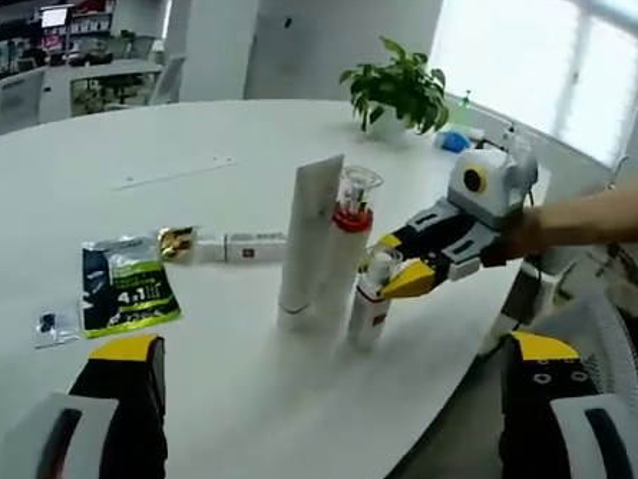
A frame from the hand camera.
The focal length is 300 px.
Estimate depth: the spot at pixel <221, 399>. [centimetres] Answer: Depth: 23.9 cm.
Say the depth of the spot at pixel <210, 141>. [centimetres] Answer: 72.3 cm, roughly.
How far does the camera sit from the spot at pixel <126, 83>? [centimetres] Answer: 255.2 cm or so.
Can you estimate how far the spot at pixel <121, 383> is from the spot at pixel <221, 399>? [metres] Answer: 0.200 m
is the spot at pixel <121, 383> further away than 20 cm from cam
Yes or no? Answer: no
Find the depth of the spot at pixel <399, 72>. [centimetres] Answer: Its depth is about 85.2 cm.
